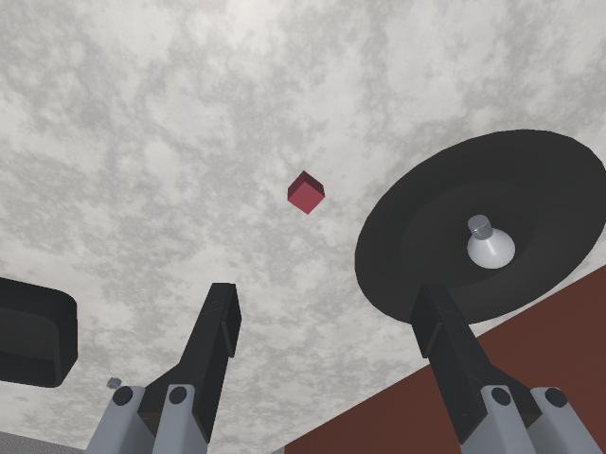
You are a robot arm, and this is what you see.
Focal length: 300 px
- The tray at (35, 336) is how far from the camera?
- 14.7 in.
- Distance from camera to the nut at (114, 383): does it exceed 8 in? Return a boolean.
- True
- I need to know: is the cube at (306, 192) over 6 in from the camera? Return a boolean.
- True
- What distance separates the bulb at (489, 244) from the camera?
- 10.7 in.
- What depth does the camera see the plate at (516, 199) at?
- 11.0 in.
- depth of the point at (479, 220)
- 10.6 in.
